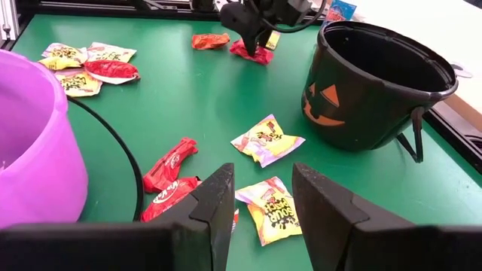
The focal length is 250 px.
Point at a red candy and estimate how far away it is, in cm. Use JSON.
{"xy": [183, 185], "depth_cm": 27.1}
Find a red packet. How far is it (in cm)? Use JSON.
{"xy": [161, 175], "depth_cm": 28.1}
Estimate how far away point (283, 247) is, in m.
0.262
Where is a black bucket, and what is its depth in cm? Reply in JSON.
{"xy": [370, 114], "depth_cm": 29.4}
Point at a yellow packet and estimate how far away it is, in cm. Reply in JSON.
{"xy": [266, 196], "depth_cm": 27.9}
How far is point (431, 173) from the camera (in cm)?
36.9
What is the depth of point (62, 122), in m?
0.170
